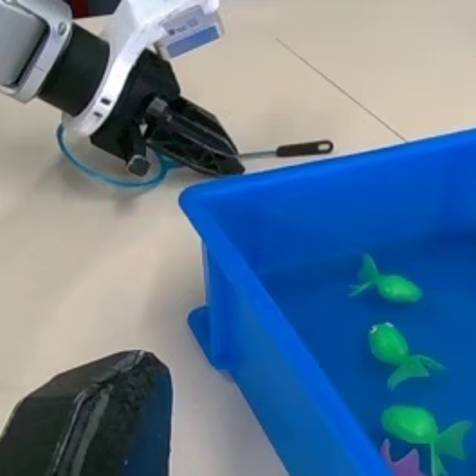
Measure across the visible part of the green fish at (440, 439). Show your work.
Actual size ~ 3.1 cm
Endpoints: (408, 406), (460, 459)
Size in pixels = sqrt((460 - 408)**2 + (459 - 406)**2) = 74 px
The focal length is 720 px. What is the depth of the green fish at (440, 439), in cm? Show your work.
Depth = focal length * actual size / size in pixels = 720 * 3.1 / 74 = 30.2 cm
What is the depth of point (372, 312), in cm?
36.8
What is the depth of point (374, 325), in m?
0.361
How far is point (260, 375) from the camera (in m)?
0.304
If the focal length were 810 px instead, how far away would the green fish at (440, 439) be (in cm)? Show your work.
Depth = focal length * actual size / size in pixels = 810 * 3.1 / 74 = 33.9 cm
